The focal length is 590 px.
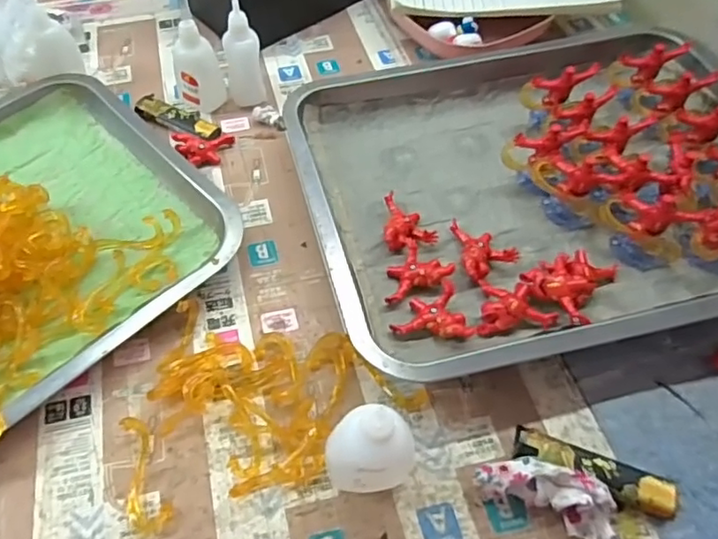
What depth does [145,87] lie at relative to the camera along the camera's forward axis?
498 mm

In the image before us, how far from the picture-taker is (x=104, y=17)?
0.555 m

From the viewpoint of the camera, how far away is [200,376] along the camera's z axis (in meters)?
0.348

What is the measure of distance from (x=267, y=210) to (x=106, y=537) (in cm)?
23.0

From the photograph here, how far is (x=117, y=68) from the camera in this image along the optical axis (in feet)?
1.673

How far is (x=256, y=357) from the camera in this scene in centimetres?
37.0

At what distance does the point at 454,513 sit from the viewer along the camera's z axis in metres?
0.334

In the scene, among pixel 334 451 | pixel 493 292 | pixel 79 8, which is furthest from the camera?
pixel 79 8

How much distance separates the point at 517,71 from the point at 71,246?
377mm

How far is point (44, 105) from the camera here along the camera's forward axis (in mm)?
470

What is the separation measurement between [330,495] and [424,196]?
0.713ft

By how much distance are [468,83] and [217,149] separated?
0.214 m

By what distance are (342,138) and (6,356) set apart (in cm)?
28.5

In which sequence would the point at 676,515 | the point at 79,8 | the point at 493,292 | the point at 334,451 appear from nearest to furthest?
the point at 334,451, the point at 676,515, the point at 493,292, the point at 79,8

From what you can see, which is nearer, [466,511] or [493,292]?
[466,511]

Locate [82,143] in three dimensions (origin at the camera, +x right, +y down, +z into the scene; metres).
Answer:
(-0.227, -0.103, 0.455)

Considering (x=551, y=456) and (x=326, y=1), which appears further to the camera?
(x=326, y=1)

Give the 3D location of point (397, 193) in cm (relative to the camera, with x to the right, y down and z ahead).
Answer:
(2.7, -5.8, 44.9)

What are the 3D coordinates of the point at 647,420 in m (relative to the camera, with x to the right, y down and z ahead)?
(0.161, 0.083, 0.368)

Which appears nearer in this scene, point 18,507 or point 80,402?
point 18,507

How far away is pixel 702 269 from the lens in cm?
41.9

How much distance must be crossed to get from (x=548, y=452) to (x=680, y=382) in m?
0.101

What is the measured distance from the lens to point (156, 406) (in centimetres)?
34.8
